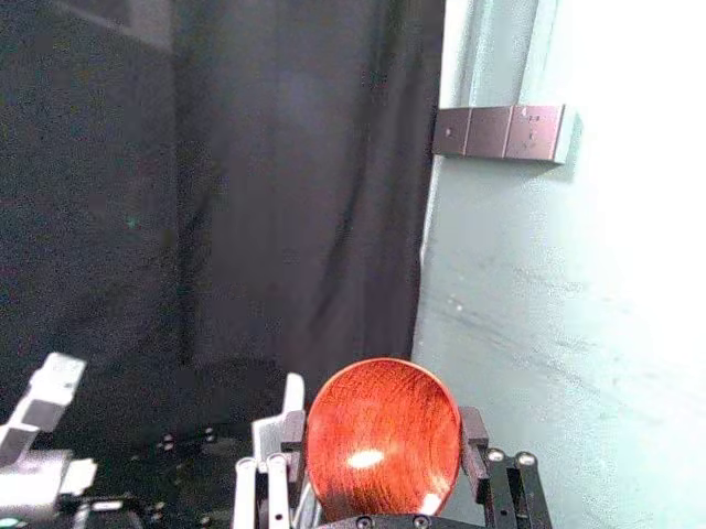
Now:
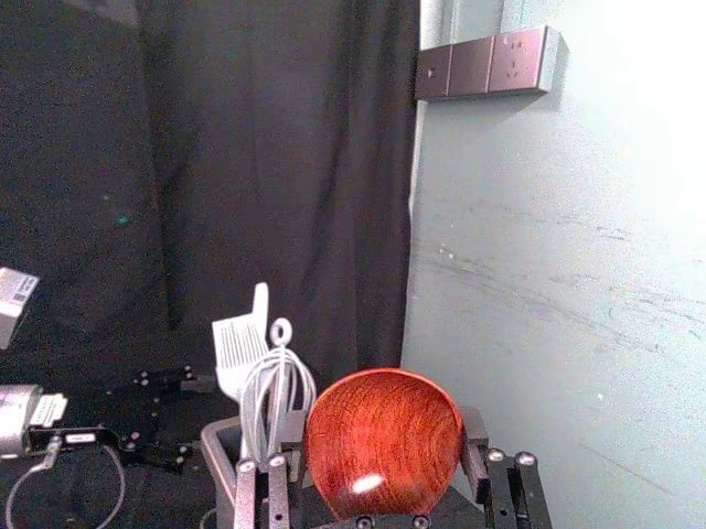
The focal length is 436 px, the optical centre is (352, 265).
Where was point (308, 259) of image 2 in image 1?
[319, 300]
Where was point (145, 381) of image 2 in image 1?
[168, 446]
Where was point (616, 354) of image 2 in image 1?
[618, 423]
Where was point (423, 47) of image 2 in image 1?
[442, 107]
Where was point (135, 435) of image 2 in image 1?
[160, 505]
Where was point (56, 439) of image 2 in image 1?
[85, 507]
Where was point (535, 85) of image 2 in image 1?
[551, 158]
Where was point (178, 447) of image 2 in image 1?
[200, 518]
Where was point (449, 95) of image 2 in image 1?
[466, 155]
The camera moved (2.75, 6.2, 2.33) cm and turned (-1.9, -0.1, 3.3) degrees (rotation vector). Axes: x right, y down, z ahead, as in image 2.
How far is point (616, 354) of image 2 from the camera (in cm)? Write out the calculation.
Match in image 1: (618, 423)
Lens distortion: small
Corrected for the turn = (618, 423) rotated by (1.9, 0.1, -3.3) degrees = (624, 392)
Parallax in y = 392 - 354 = 38 px
Pixels from centre = 392 - 265 = 127 px
Depth = (focal length × move down - pixels from centre × move ahead) / parallax = (436 × 6.2 - 127 × 2.33) / 38 = (2703.2 - 295.91) / 38 = 2407.29 / 38 = 63.3 cm
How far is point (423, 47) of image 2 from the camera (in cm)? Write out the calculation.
Match in image 1: (442, 107)
Lens distortion: small
Corrected for the turn = (442, 107) rotated by (1.9, 0.1, -3.3) degrees = (434, 85)
Parallax in y = 85 - 47 = 38 px
Pixels from centre = 85 - 265 = -180 px
Depth = (focal length × move down - pixels from centre × move ahead) / parallax = (436 × 6.2 - (-180) × 2.33) / 38 = (2703.2 - (-419.4)) / 38 = 3122.6 / 38 = 82.2 cm
